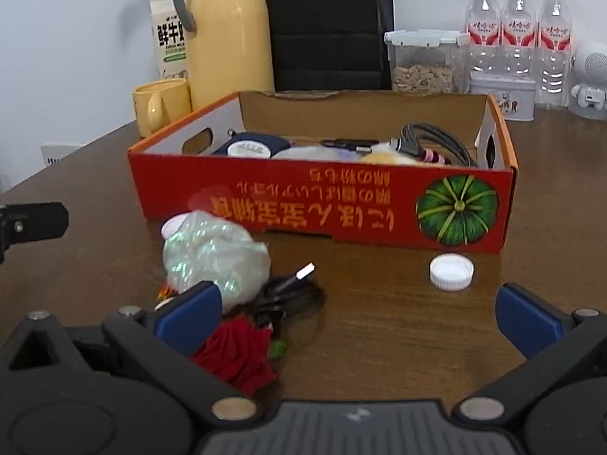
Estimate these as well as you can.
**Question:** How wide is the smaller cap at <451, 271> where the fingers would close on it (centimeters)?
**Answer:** That'd be about 3.1 cm.

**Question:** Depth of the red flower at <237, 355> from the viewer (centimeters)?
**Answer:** That's 19.0 cm.

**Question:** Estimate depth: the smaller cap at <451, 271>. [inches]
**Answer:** It's 10.9 in away.

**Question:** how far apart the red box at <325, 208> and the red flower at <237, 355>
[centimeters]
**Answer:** Somewhere around 14.7 cm.

